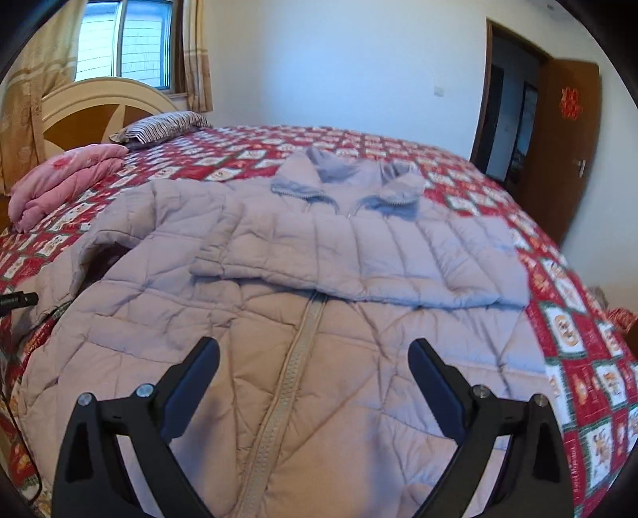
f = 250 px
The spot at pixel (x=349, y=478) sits 9.6 cm from the camera.
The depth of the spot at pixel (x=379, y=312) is 19.0 cm.
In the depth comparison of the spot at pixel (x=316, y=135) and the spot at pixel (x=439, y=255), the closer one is the spot at pixel (x=439, y=255).
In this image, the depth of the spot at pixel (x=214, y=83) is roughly 157.3 cm.
